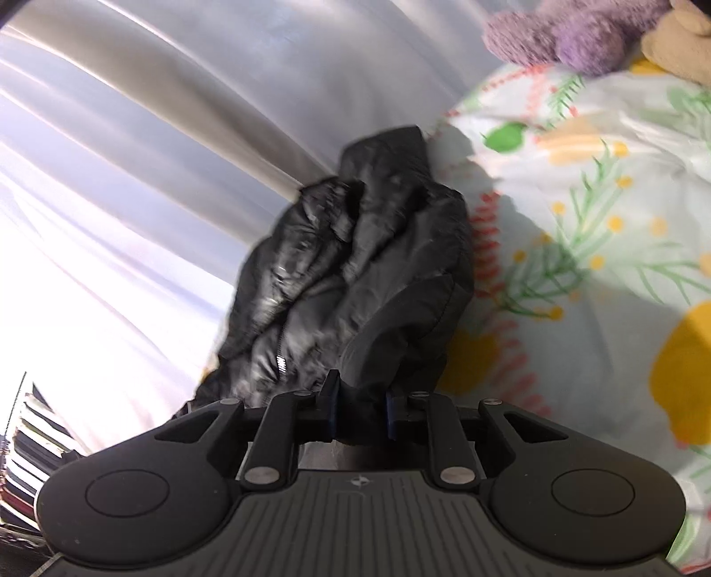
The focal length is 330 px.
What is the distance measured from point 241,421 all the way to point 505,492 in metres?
0.07

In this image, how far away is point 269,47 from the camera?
460 mm

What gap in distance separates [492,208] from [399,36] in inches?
16.65

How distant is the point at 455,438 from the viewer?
69 millimetres

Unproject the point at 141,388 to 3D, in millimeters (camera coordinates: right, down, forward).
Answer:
(-780, 317, 1045)

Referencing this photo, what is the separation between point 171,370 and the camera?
111.3 centimetres

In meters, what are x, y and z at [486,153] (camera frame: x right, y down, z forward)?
(0.140, -0.155, 0.300)

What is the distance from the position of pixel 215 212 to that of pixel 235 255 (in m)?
0.15

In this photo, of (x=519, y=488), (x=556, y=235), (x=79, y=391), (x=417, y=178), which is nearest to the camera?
(x=519, y=488)

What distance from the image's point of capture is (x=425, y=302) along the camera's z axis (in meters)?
0.13

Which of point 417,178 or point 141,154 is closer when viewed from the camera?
point 417,178

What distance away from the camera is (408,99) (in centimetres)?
53.2

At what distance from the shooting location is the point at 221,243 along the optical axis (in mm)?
847

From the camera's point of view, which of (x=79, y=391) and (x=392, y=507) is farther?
(x=79, y=391)

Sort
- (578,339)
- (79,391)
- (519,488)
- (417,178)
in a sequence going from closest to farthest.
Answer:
(519,488), (578,339), (417,178), (79,391)

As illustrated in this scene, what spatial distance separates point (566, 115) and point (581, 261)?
5.99 inches

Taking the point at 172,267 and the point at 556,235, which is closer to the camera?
the point at 556,235

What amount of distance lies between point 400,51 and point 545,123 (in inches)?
14.59

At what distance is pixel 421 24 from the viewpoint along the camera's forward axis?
0.41 meters

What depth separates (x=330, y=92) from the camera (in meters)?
0.54

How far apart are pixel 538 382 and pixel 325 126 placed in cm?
60.7

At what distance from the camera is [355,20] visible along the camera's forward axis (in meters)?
0.42

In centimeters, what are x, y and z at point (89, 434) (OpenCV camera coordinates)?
(-100.0, 50.2, 91.3)
